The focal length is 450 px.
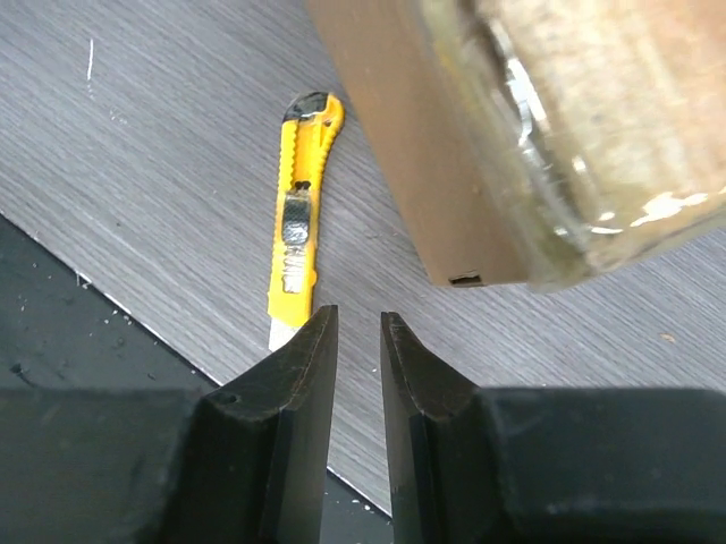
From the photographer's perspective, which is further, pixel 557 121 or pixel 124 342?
pixel 124 342

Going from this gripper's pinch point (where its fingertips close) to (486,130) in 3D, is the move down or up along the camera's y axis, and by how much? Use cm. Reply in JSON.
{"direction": "up", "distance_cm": 4.1}

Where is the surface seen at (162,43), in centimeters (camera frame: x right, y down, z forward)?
(-11.7, -13.2, 25.4)

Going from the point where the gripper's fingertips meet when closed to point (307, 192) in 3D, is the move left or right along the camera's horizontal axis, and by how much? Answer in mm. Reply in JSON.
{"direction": "left", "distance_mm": 28}

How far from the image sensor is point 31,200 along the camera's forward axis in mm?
249

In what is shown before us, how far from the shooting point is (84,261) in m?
0.246

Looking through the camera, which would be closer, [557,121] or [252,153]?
[557,121]

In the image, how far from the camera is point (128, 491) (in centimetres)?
3.0

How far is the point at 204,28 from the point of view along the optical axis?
0.255 metres

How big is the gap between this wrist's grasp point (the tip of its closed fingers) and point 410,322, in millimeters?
99

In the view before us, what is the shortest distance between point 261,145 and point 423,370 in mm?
194

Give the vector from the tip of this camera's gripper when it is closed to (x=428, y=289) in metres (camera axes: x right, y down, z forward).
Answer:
(0.038, -0.008, 0.095)

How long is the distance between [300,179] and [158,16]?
131 mm

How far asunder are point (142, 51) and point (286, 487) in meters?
0.275

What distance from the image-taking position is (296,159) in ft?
0.794

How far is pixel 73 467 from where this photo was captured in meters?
0.031

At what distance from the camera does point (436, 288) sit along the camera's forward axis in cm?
24.4

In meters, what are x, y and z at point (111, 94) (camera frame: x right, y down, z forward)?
(-0.145, -0.102, 0.252)

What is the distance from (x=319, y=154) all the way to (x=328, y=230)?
1.63 inches

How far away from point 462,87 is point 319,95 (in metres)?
0.186

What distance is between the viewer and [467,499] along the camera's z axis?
44 mm

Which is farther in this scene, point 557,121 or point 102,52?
point 102,52

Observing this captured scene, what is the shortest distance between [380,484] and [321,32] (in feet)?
0.814

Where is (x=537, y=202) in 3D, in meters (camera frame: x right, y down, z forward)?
(0.027, -0.011, 0.070)

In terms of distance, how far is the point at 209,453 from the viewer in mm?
41
